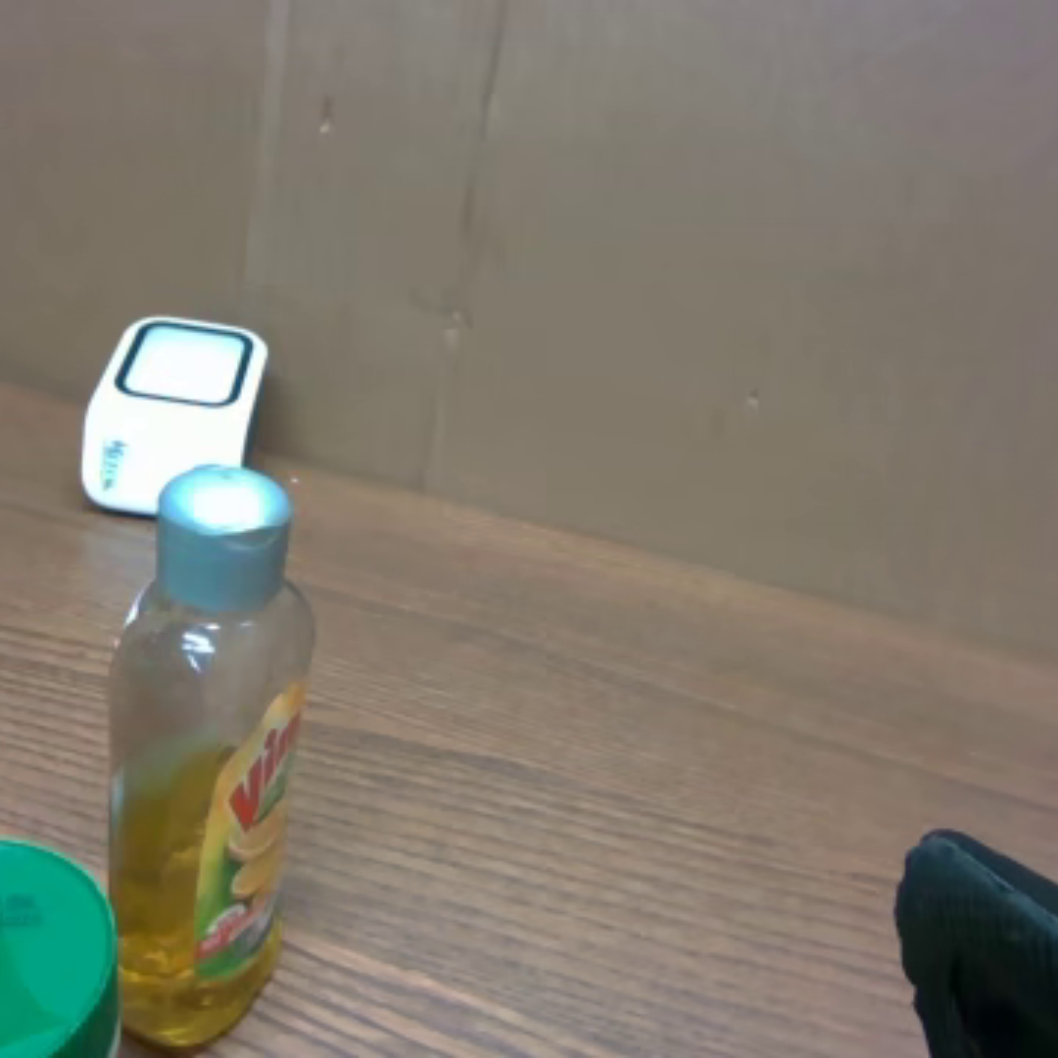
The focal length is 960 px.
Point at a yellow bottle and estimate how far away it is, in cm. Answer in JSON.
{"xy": [221, 627], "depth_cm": 22.3}
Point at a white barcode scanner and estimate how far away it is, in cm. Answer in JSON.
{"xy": [174, 398], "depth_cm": 55.2}
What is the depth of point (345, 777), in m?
0.386
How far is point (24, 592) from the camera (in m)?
0.467
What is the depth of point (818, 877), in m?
0.378
